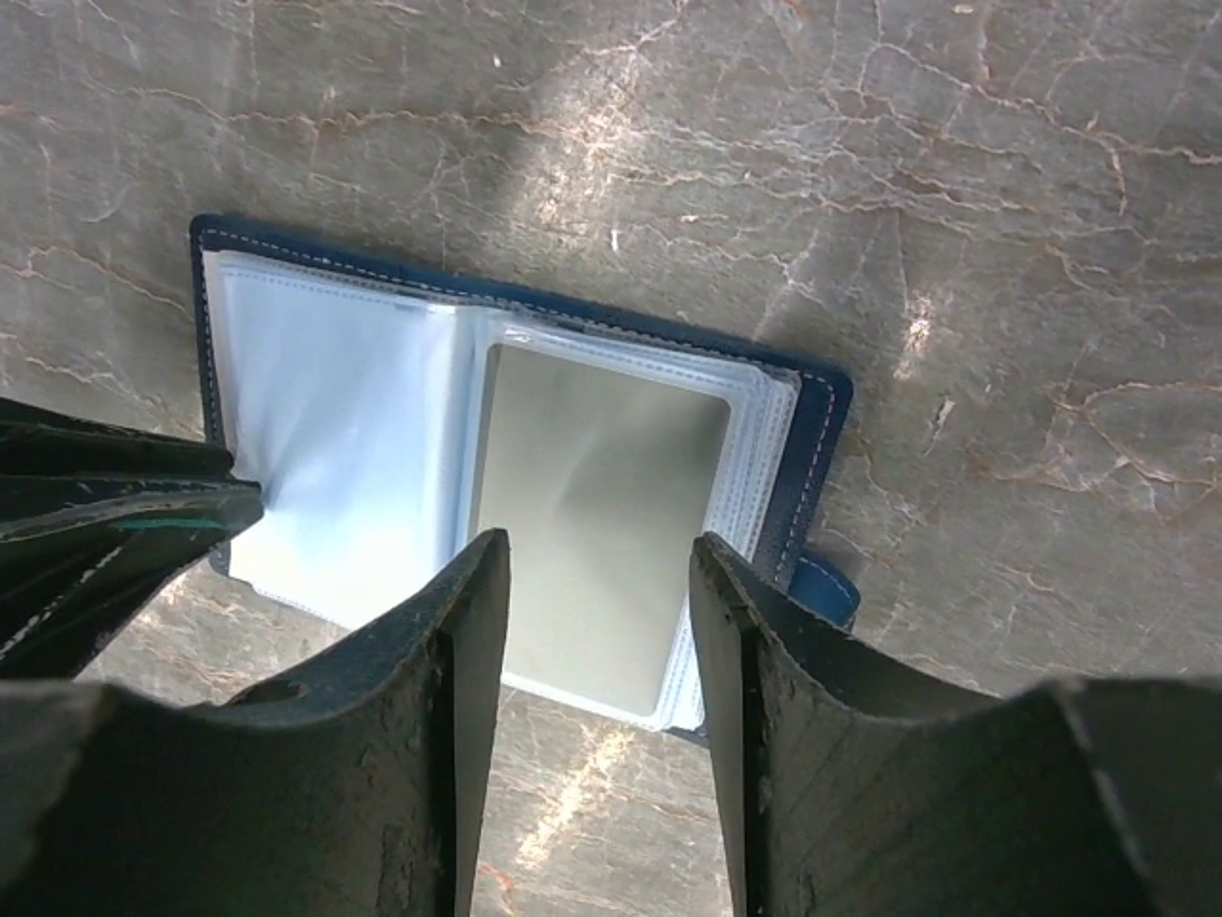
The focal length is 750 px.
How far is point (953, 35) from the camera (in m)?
0.130
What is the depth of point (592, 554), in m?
0.180
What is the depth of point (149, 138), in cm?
17.8
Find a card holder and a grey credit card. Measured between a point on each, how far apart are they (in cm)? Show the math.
Card holder: at (409, 409), depth ≈ 17.7 cm
Grey credit card: at (596, 469), depth ≈ 17.2 cm
Offset across the image ≈ 4.6 cm
Depth offset = 17.7 - 17.2 = 0.5 cm
Total distance = √(offset across the image² + depth offset²) = √(4.6² + 0.5²) = 4.6 cm
